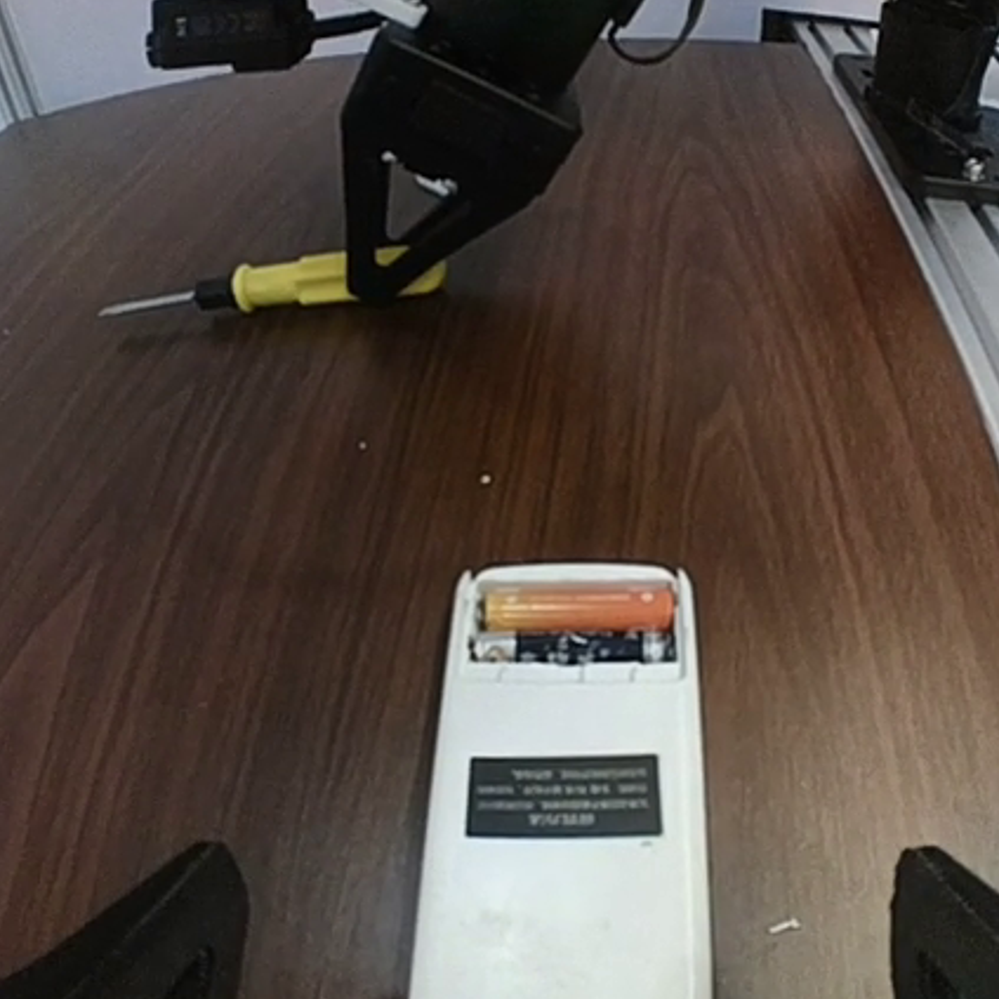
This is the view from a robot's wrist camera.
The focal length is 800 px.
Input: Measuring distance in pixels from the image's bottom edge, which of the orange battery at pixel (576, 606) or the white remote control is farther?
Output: The orange battery.
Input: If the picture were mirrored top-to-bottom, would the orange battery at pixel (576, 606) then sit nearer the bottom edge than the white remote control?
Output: Yes.
